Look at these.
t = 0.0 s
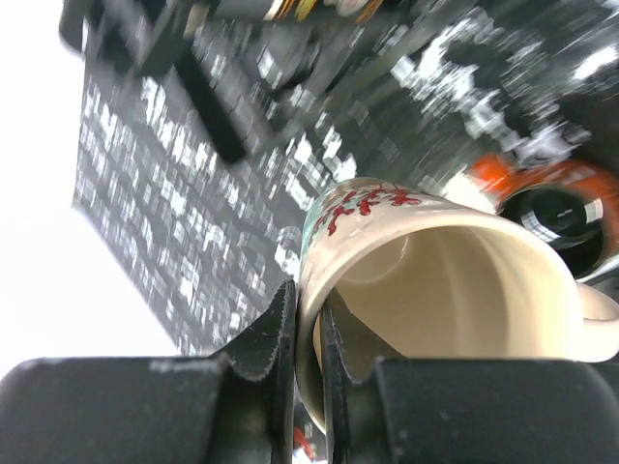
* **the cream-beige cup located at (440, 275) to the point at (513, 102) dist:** 17.6 centimetres
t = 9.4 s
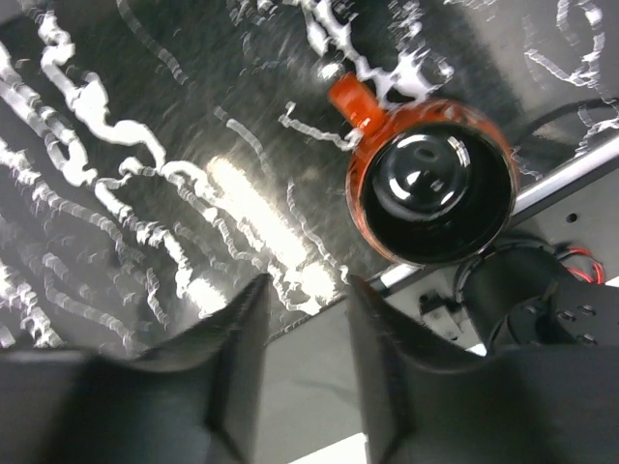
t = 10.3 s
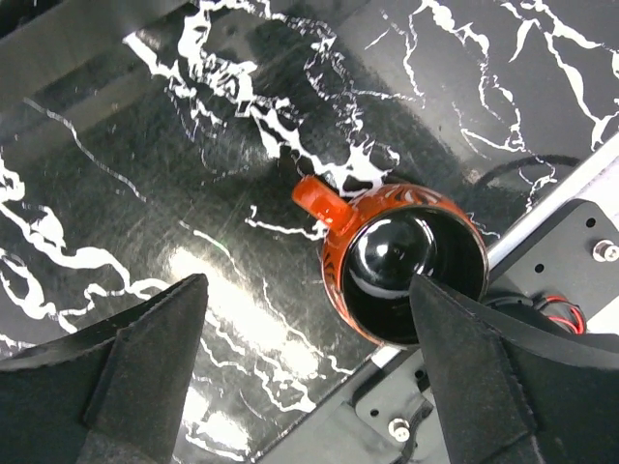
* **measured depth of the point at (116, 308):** 23.5 centimetres
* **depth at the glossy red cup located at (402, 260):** 22.5 centimetres
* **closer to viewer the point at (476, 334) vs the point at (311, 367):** The point at (476, 334)
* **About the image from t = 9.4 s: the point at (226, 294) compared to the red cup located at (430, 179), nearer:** The red cup located at (430, 179)
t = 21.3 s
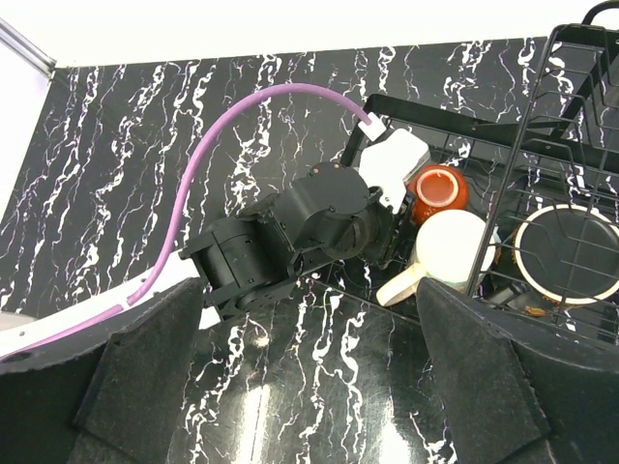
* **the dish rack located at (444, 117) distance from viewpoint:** 52.5 centimetres
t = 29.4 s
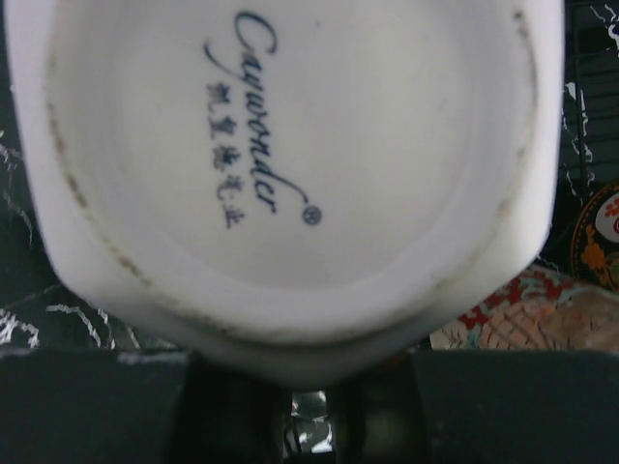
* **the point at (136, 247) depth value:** 6.5 centimetres
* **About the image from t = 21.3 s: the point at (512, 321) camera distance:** 9.6 centimetres
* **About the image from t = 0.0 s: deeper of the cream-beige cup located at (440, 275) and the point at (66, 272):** The point at (66, 272)
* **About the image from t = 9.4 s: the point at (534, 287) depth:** 19.1 centimetres
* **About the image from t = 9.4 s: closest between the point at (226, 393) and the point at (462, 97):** The point at (226, 393)
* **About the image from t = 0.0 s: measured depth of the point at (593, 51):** 25.0 centimetres
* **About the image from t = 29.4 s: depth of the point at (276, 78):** 7.1 centimetres
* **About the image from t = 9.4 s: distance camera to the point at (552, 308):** 15.3 centimetres
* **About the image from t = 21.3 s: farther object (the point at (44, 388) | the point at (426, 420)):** The point at (426, 420)
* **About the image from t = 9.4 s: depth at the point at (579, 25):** 19.1 centimetres
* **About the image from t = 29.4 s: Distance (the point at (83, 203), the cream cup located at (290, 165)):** 3.6 centimetres
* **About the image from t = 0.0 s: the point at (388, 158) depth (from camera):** 37.5 centimetres
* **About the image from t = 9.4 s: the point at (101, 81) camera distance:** 22.1 centimetres
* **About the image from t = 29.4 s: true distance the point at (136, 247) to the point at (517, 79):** 7.4 centimetres
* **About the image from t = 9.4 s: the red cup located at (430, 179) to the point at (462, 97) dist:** 4.8 centimetres
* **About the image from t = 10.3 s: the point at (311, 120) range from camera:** 21.4 centimetres
